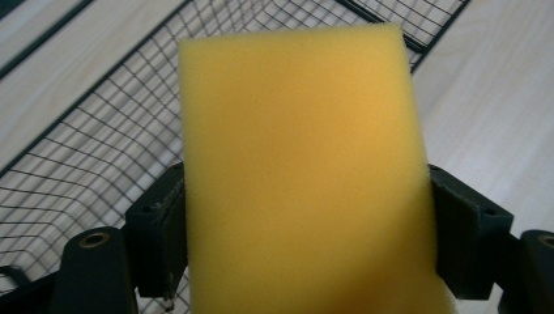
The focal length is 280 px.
Camera distance of the surface at 312,219? No need to be exact. Approximately 7 cm.
Can you estimate how far the sponge at 301,172 is from the basket at 84,138? No need to be exact. Approximately 24 cm.
Give the 3D distance separating the surface at 218,296 and the surface at 503,166. No need to be exact. Approximately 26 cm.
